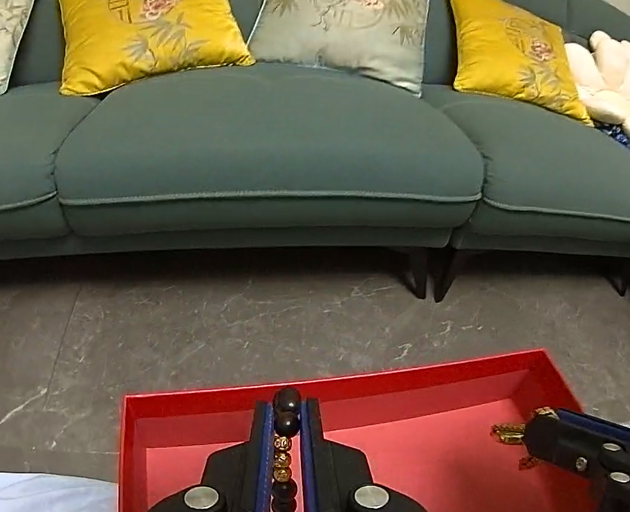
What's the distance from my viewpoint to the teal sofa at (261,142)? Measure in mm. Roughly is fine. Tell me briefly.
630 mm from the camera.

What's the distance from my viewpoint to the gold watch at (510,434)? Measure in mm. Roughly is fine. Tell me briefly.
171 mm from the camera.

What's the distance from my viewpoint to the red tray at (358,391)? Measure in mm. Roughly is fine. Tell me briefly.
209 mm from the camera.

What's the distance from my viewpoint to the spot at pixel (298,349)? Measure in mm. Roughly is fine. Tell me briefly.
782 mm from the camera.

What's the distance from my viewpoint to the spot at pixel (285,28)? Measure in mm. Roughly is fine. Tell me briefly.
903 mm from the camera.

